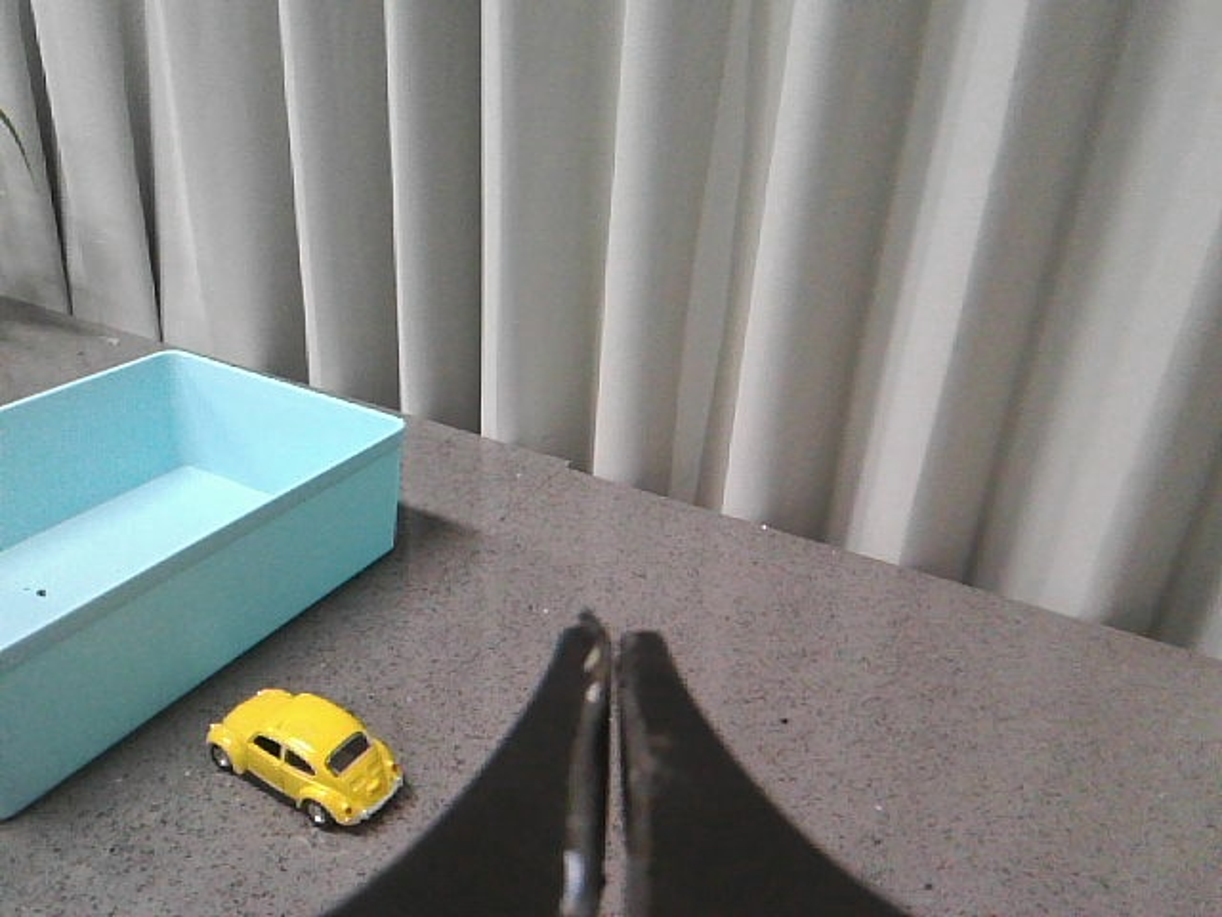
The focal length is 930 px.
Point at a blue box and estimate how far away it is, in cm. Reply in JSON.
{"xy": [188, 497], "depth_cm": 74.1}
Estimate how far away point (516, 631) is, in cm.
62.1
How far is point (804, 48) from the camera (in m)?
0.602
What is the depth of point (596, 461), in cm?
82.7
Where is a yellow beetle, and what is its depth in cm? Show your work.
Pixel: (298, 744)
Endpoints: (234, 709), (386, 802)
Size in pixels = sqrt((386 - 234)^2 + (802 - 709)^2) = 178 px
Actual size ≈ 9.6 cm
Distance from the camera = focal length * actual size / size in pixels = 930 * 9.6 / 178 = 50.2 cm
